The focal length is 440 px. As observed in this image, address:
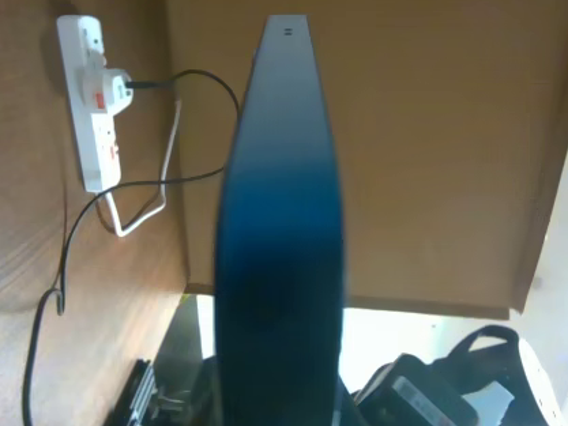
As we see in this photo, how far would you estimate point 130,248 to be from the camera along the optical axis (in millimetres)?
699

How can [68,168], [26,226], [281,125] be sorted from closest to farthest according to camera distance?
[281,125] < [26,226] < [68,168]

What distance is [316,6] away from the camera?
0.813m

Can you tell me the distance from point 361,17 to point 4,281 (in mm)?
712

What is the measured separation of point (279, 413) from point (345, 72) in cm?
85.3

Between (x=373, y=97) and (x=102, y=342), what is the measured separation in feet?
2.105

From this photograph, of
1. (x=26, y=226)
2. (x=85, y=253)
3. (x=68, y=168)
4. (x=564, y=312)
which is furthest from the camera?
(x=564, y=312)

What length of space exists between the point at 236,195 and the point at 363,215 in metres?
0.930

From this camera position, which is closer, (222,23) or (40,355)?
(40,355)

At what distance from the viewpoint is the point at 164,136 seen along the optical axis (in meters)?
0.847

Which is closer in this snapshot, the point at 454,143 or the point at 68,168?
the point at 68,168

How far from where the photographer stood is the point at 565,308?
290.6 centimetres

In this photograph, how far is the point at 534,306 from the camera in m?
2.937

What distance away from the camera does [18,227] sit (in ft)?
1.402

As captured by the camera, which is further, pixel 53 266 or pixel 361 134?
pixel 361 134

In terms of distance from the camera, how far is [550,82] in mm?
821

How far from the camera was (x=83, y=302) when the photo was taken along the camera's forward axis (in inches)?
22.10

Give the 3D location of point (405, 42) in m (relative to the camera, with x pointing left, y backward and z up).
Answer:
(-0.228, -0.822, 0.320)

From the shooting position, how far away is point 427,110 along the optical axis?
2.842ft

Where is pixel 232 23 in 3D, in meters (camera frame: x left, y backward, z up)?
(0.099, -0.844, 0.364)

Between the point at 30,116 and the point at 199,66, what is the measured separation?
49.4cm

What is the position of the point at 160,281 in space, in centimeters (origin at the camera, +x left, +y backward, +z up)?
(23.6, -84.9, -13.0)
